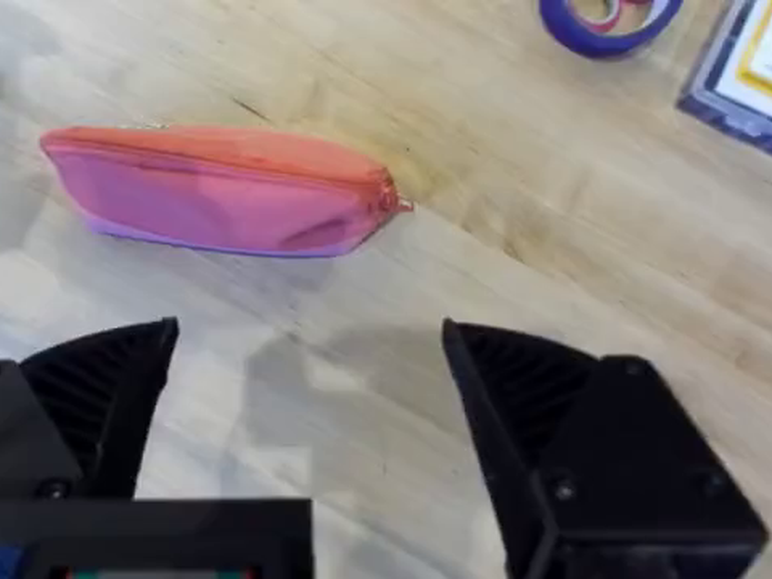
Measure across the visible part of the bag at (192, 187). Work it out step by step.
Real size ~ 24.4 cm
Edges: (60, 177), (411, 204)
Apparent size = sqrt((411 - 60)**2 + (204 - 177)**2) = 352 px
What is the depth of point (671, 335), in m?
0.431
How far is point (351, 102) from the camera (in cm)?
44.7
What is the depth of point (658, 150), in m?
0.441
